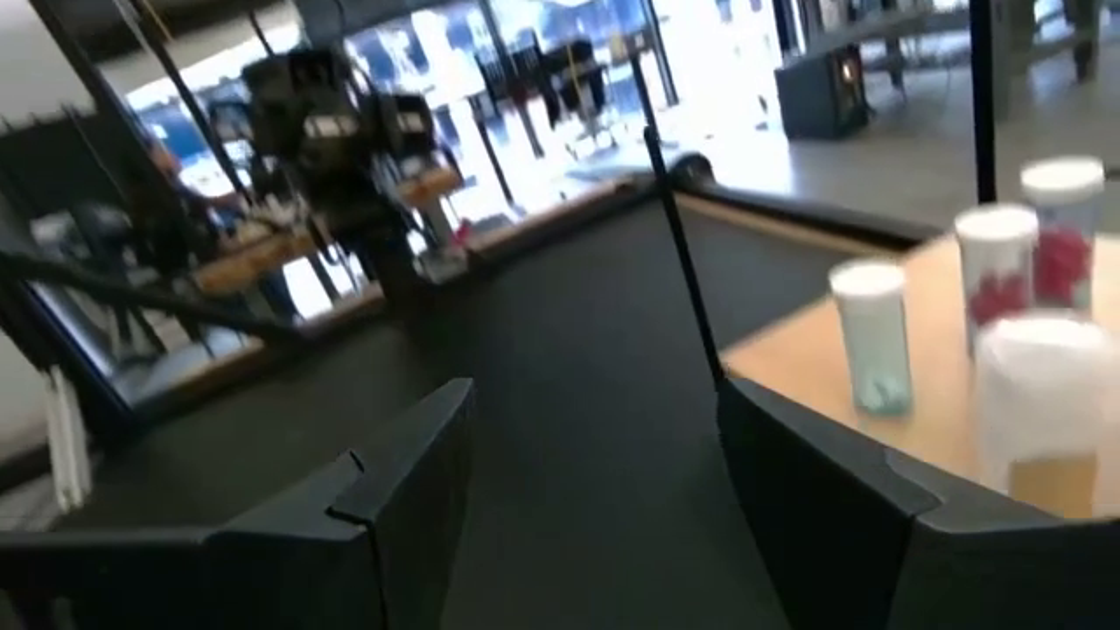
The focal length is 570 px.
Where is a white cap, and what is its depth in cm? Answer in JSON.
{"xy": [1063, 181], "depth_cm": 22.9}
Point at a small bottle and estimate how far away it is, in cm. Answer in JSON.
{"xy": [865, 280], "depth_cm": 20.8}
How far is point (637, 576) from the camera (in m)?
0.255
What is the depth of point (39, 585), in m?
0.034
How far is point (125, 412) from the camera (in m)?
0.652
